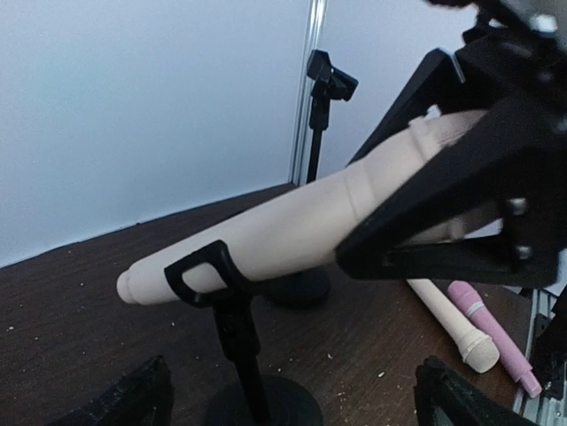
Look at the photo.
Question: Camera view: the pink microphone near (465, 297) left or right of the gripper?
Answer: right

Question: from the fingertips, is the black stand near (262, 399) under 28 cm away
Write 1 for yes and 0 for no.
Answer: 1

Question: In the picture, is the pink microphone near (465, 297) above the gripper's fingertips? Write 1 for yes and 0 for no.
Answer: 1

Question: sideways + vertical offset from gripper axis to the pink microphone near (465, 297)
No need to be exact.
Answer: right 28 cm, then down 20 cm

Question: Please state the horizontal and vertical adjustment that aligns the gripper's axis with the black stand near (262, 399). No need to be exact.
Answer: left 2 cm, then down 13 cm

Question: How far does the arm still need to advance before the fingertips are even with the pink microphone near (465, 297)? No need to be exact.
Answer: 27 cm

